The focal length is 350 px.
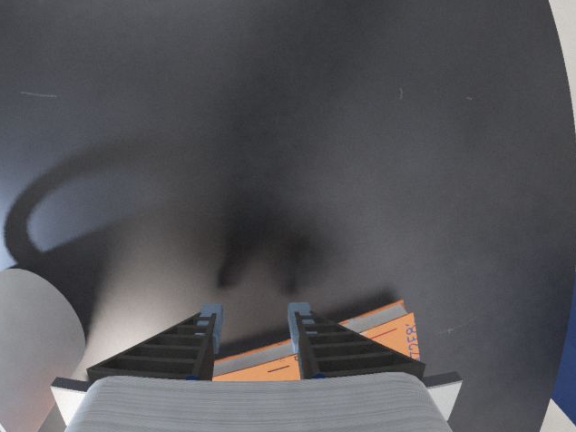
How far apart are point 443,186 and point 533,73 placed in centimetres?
8.8

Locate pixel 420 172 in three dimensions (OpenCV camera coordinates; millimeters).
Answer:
(63, -20, 160)

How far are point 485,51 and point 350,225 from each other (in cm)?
11.4

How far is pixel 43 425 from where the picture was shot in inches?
7.25

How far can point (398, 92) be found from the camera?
0.489ft

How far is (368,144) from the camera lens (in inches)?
6.07

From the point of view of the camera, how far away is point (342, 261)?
0.168 m

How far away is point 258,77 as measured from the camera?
0.466ft

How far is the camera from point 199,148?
0.147m

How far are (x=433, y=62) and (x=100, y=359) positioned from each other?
236mm

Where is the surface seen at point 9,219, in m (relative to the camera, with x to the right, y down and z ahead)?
(-0.146, 0.002, 0.145)

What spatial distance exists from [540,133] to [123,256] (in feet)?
0.759

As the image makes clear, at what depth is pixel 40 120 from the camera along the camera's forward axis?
5.31 inches

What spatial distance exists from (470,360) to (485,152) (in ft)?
0.432

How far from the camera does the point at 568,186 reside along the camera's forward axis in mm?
172

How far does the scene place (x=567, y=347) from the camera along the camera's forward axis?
720mm

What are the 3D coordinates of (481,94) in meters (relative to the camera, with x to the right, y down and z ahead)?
(0.098, -0.060, 0.153)
